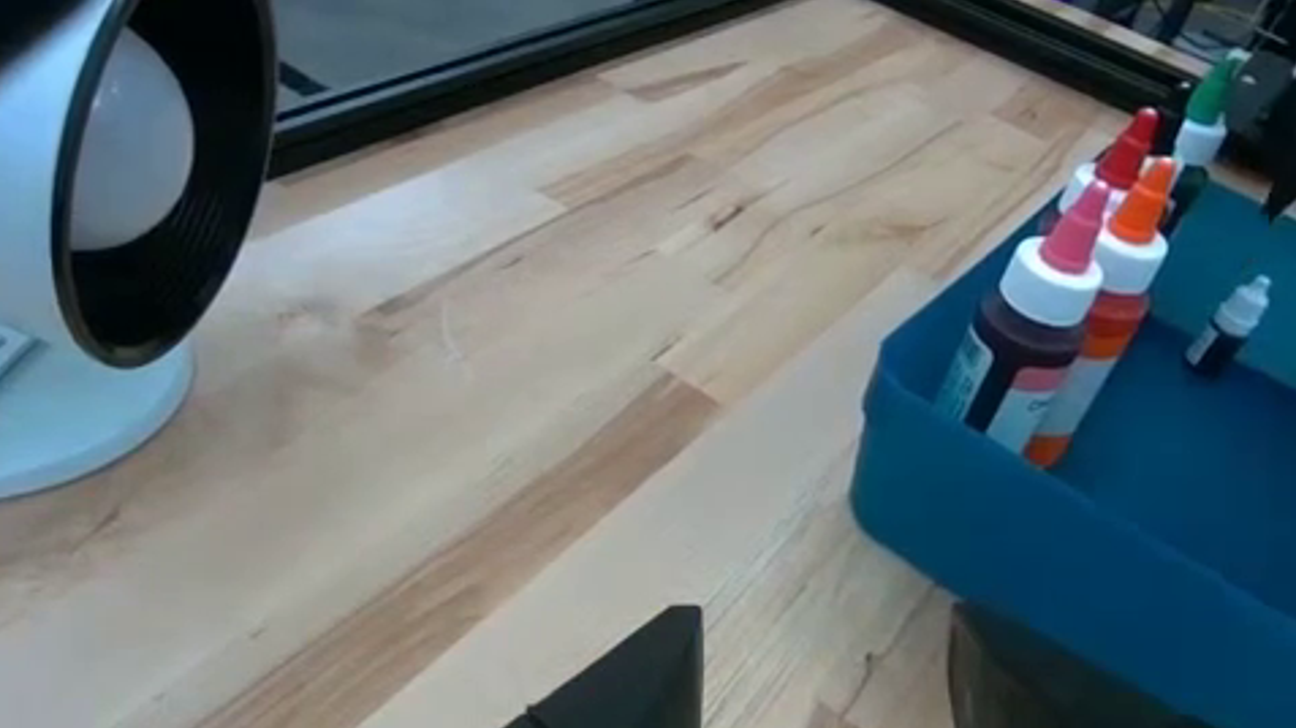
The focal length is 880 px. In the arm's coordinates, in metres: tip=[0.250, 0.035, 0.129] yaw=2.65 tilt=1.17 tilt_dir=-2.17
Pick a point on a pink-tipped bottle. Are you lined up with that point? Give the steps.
Pink-tipped bottle: at (1028, 335)
Where the gripper would land if it went straight down: below the image
Error right in the image ~ 0.083 m
Error up in the image ~ 0.158 m
Image right, in the arm's axes = (cos(yaw), sin(yaw)) = (cos(2.65), sin(2.65)) = (-0.882, 0.472)
Image up, in the arm's axes = (-sin(yaw), cos(yaw)) = (-0.472, -0.882)
Move = error right * image right + error up * image up = 0.083 * (-0.882, 0.472) + 0.158 * (-0.472, -0.882) = (-0.148, -0.100) m
New position = tip + move = (0.250, 0.035) + (-0.148, -0.100) = (0.102, -0.065) m
Distance to move = sqrt((-0.148)**2 + (-0.100)**2) = 0.179 m
Lined up (within 0.02 m)? 0.179 >= 0.02, so no
